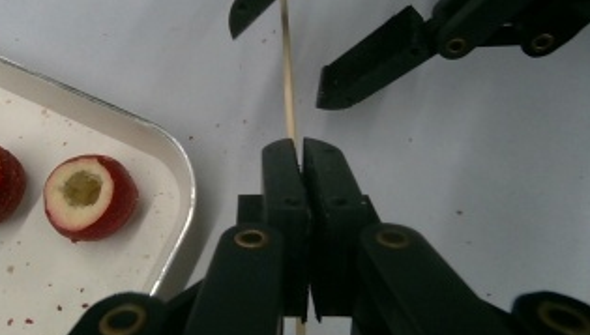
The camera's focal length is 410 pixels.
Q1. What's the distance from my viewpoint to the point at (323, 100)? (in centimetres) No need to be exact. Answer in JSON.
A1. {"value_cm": 14}

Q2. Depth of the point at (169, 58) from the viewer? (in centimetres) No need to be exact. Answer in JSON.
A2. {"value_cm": 17}

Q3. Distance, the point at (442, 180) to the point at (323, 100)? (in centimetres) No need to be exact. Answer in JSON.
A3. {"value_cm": 6}

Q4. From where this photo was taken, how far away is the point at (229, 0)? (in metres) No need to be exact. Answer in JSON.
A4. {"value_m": 0.18}

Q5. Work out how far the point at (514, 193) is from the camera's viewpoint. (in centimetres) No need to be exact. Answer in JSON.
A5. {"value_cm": 16}

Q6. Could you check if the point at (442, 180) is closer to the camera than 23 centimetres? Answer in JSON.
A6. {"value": true}

